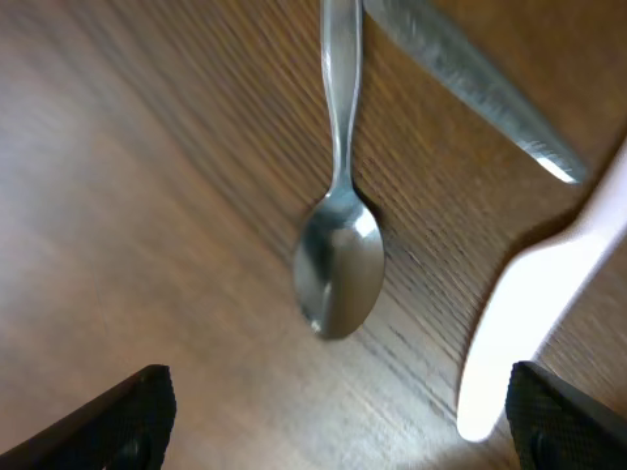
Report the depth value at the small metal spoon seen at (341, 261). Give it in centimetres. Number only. 13.0
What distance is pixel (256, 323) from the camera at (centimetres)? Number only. 15.0
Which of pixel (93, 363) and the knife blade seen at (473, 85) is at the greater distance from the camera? pixel (93, 363)
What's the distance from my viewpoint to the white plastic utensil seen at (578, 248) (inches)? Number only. 4.7
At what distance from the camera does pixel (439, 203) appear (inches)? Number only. 4.8
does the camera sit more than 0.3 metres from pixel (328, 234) No
